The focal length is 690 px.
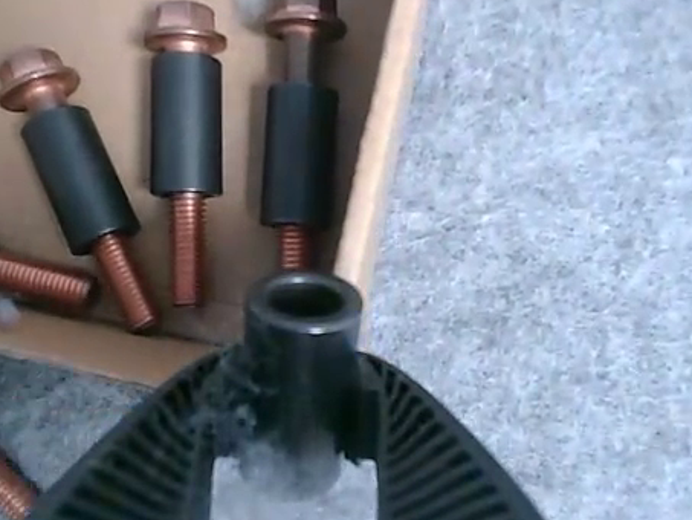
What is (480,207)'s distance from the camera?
6.96 inches

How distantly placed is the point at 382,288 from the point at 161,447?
91 mm

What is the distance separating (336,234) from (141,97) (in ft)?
0.21

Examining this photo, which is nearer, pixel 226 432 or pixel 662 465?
pixel 226 432

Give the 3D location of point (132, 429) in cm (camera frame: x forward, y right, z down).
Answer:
(9.7, -3.0, 2.4)

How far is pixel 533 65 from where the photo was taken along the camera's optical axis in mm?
177

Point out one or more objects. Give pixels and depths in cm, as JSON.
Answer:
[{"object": "black sleeve", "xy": [303, 352], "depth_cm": 9.6}]

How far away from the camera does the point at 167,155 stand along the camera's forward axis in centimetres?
16.8

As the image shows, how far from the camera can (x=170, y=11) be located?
0.557 feet

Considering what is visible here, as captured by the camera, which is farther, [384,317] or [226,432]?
[384,317]

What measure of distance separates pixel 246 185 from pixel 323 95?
0.03 metres

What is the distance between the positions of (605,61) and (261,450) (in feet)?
0.43

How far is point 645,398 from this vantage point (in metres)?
0.17

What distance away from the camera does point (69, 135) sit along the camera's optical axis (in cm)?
16.9

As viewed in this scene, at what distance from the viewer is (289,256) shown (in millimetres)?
169

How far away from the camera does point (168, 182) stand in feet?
0.55

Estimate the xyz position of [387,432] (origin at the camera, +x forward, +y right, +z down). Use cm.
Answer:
(10.1, 0.6, 2.5)

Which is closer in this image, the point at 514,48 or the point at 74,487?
the point at 74,487
